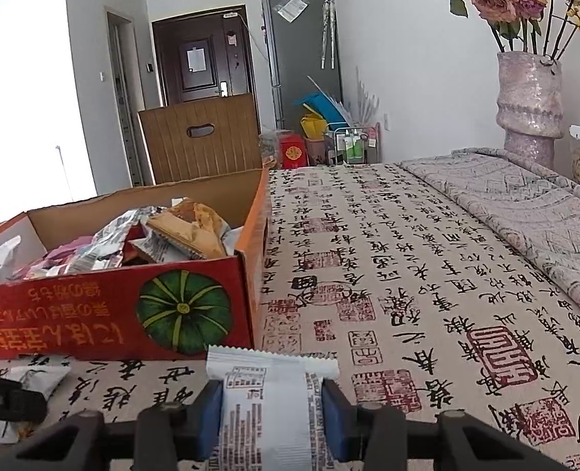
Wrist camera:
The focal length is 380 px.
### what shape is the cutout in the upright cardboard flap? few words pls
rounded oblong slot

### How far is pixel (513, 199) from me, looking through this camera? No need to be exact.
478 mm

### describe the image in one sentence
A black gripper holds a white packet over a patterned tabletop, next to an open red cardboard box full of wrapped packets, with a vase of flowers and a dark door further back.

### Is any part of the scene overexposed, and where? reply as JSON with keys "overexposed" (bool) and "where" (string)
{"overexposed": true, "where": "upper left"}

